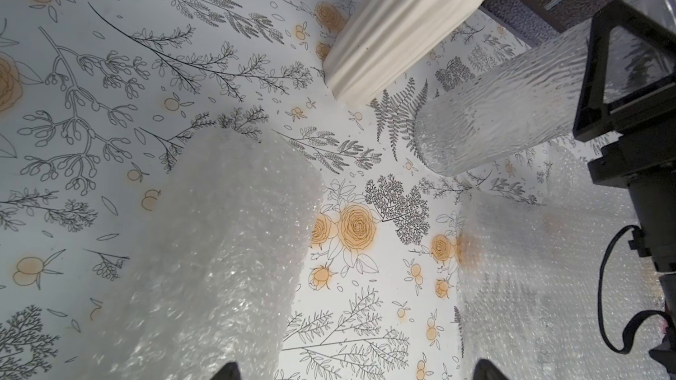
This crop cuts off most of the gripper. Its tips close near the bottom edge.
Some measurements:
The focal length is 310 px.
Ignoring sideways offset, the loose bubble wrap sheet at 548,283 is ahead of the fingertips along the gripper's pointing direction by 253 mm.
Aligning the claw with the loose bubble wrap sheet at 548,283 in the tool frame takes 261 mm right and 187 mm down.
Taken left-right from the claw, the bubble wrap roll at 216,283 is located 66 mm left.
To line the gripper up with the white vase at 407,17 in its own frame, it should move 35 mm right and 99 mm up.
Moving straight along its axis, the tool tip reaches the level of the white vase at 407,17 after 162 mm.
